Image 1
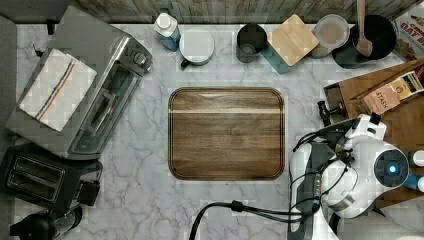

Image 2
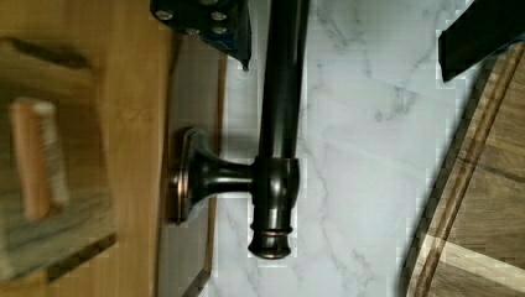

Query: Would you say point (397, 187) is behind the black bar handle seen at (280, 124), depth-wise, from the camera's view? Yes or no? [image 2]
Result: Yes.
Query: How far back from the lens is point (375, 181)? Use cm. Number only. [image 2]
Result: 28.3
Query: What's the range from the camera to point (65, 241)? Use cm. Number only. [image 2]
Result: 13.4
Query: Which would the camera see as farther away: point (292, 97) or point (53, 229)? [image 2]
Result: point (292, 97)
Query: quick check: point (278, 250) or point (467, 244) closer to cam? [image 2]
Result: point (278, 250)
